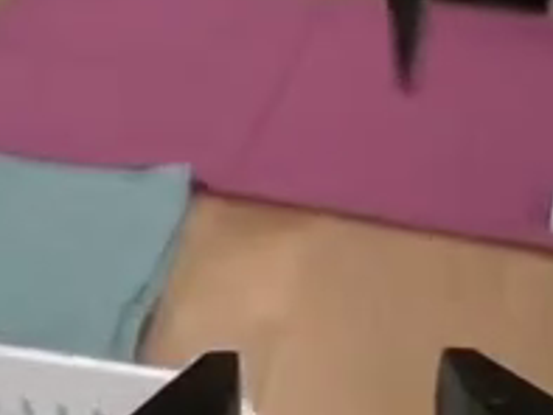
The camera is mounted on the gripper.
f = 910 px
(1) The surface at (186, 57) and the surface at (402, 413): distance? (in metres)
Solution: 0.303
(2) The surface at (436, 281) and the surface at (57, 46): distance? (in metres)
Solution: 0.308
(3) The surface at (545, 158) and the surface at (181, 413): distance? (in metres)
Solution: 0.440
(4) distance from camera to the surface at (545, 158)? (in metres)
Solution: 0.494
